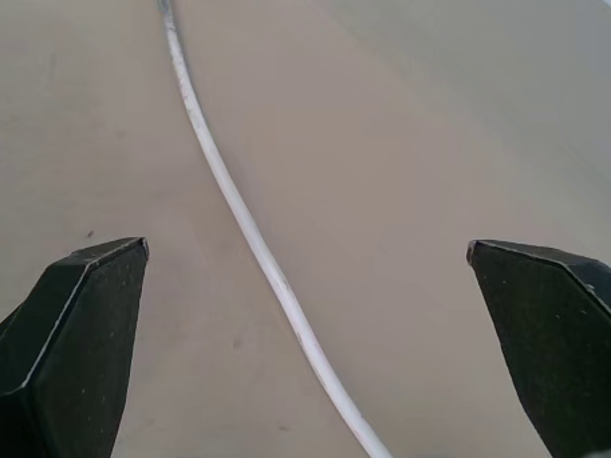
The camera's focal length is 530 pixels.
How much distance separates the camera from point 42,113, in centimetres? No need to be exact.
21 centimetres.
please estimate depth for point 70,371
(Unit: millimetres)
66 millimetres.
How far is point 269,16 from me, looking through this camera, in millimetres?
313 millimetres.
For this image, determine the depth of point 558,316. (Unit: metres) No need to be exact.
0.08 metres.
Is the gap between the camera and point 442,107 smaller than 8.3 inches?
No.
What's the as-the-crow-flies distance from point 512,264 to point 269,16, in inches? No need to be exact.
10 inches.
